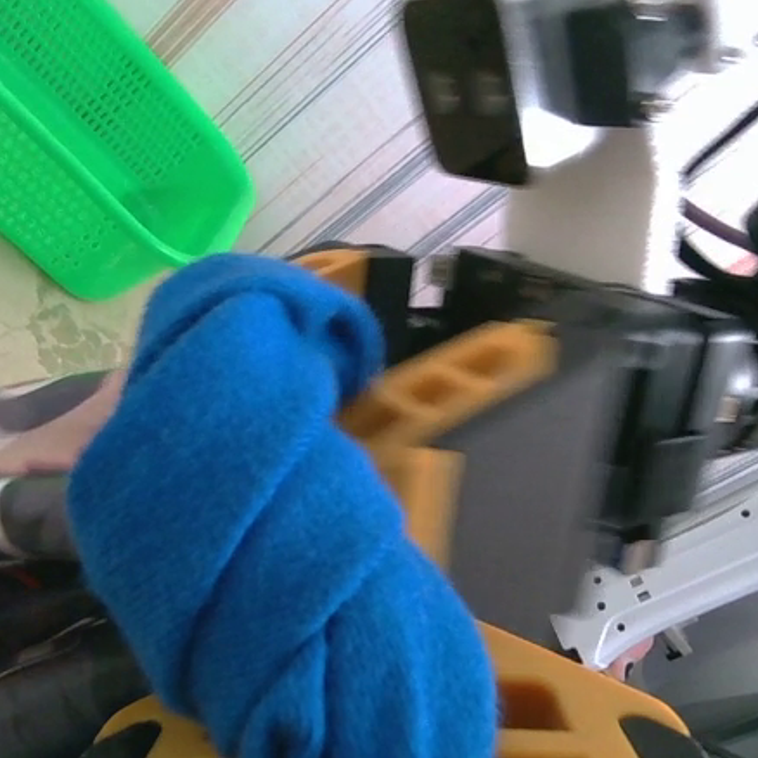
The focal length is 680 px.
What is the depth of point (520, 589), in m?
0.114
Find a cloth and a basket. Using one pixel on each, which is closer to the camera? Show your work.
Cloth: pixel (263, 580), depth: about 5.8 cm
Basket: pixel (82, 109), depth: about 61.3 cm
Depths: 5.8 < 61.3
Closer to the camera: cloth
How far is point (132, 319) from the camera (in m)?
0.538
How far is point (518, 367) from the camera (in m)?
0.110
